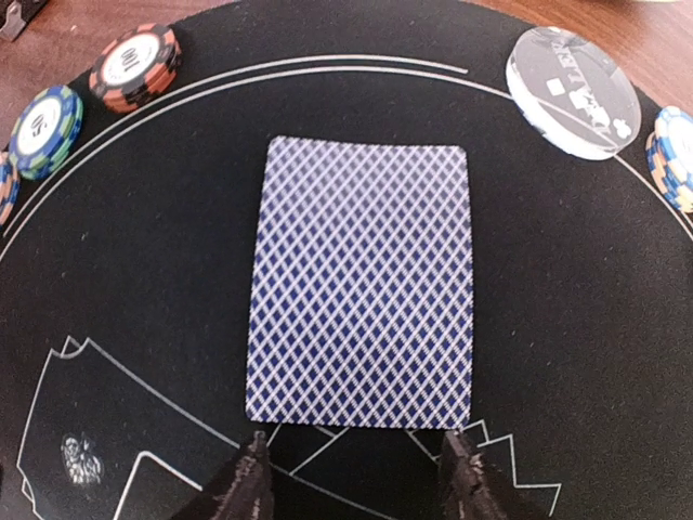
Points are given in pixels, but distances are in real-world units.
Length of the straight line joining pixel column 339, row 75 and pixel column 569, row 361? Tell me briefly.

That's roughly 12.4 cm.

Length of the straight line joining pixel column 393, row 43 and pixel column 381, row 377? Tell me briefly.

That's roughly 11.8 cm.

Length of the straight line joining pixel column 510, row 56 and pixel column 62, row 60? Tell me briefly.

That's roughly 21.6 cm.

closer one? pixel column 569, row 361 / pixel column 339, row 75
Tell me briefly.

Pixel column 569, row 361, I think.

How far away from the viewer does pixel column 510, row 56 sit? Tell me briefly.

Maybe 12.0 cm.

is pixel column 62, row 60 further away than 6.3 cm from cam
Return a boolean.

true

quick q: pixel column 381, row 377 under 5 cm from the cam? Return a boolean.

false

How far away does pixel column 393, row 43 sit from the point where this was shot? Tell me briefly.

12.4 cm from the camera.

